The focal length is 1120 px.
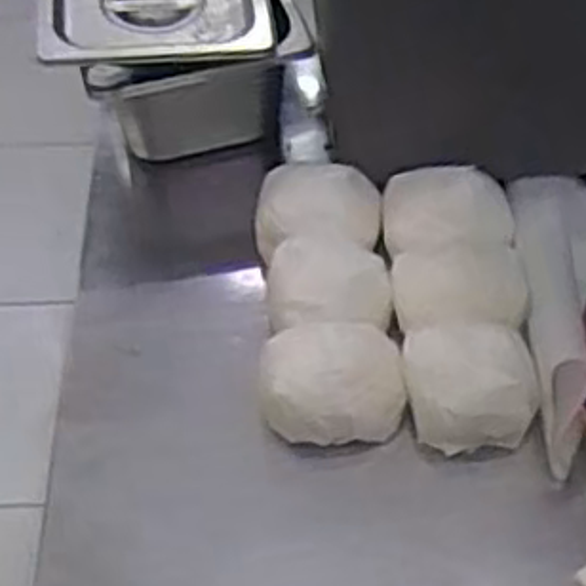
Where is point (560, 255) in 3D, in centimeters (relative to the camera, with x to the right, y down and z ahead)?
(19.4, -2.7, 80.9)

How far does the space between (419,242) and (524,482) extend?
187 mm

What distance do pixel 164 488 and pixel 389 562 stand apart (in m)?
0.160

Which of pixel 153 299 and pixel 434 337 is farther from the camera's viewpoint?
pixel 153 299

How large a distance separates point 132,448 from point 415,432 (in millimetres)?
197

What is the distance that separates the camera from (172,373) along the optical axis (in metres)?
0.816

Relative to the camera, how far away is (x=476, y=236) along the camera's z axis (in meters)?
0.788

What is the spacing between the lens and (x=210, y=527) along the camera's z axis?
704mm

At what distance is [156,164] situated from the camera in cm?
95.2

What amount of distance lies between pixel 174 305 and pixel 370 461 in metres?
0.214

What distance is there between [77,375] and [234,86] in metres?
0.251

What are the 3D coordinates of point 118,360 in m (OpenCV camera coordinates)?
(-0.130, 0.051, 0.836)

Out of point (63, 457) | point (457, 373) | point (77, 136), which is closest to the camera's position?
point (457, 373)

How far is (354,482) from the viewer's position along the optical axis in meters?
0.720

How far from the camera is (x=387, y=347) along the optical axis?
2.482 feet

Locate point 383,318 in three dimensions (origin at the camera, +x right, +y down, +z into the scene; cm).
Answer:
(6.3, 1.8, 77.5)

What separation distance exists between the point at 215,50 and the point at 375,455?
326 mm

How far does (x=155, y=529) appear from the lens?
2.337ft

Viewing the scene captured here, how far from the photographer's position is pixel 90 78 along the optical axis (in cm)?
81.9

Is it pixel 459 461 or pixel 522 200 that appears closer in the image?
pixel 459 461

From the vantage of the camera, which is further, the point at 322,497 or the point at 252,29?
the point at 252,29

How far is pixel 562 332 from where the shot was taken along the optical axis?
79.6 centimetres

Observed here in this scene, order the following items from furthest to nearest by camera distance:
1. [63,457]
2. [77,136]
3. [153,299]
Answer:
[77,136] > [153,299] > [63,457]
